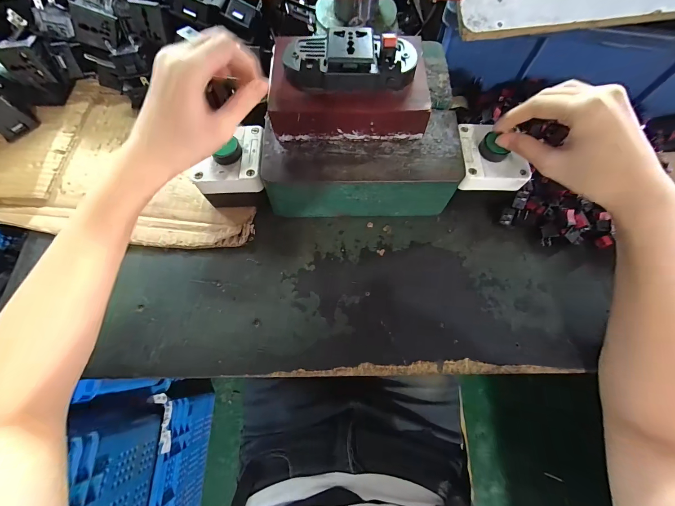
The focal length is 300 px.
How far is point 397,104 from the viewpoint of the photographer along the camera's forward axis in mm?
259

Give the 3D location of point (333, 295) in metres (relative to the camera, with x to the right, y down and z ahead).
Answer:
(-0.004, 0.043, 0.304)

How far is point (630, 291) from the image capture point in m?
0.238

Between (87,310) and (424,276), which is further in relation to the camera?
(424,276)

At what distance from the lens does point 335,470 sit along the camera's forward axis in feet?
1.089

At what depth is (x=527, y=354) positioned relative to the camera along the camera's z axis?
11.22 inches

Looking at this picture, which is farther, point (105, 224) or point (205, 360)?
point (205, 360)

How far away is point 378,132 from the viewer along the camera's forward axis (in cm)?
28.0

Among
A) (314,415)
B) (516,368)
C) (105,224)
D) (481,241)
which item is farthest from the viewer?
(314,415)

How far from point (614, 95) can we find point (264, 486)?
0.504 meters

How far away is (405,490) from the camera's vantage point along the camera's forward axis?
1.119 feet

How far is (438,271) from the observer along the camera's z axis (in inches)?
12.51

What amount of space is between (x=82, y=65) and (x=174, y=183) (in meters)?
0.182

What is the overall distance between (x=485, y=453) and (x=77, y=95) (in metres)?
1.215

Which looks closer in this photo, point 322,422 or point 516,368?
point 516,368

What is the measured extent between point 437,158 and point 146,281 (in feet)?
1.038

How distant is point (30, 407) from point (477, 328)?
1.175 feet

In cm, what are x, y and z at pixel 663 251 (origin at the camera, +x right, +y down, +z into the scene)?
(23.0, -0.1, 21.0)

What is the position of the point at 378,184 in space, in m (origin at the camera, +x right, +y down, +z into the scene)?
(0.039, -0.065, 0.282)

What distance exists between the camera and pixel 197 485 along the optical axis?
823 millimetres

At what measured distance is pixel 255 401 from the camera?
1.358 ft

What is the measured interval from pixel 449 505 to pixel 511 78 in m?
0.498

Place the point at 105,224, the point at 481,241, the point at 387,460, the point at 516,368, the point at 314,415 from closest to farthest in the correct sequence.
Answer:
the point at 105,224
the point at 516,368
the point at 481,241
the point at 387,460
the point at 314,415
